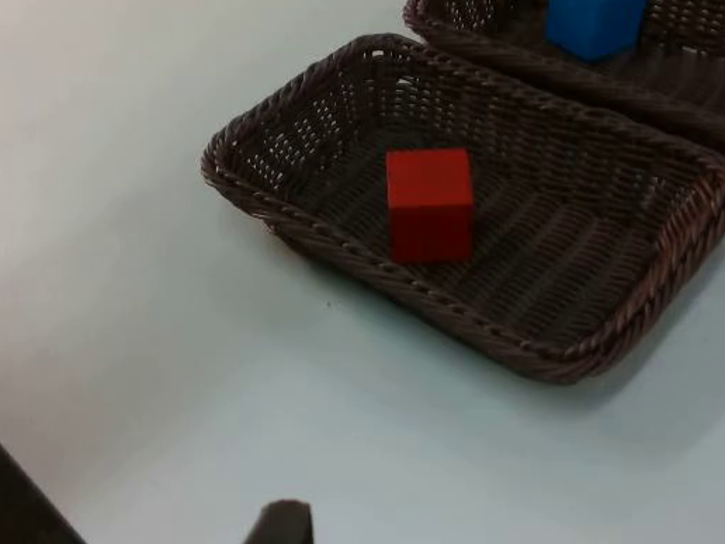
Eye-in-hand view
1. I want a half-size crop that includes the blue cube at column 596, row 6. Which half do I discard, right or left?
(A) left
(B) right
A
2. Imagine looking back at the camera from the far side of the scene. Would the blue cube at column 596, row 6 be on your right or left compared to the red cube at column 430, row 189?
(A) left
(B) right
A
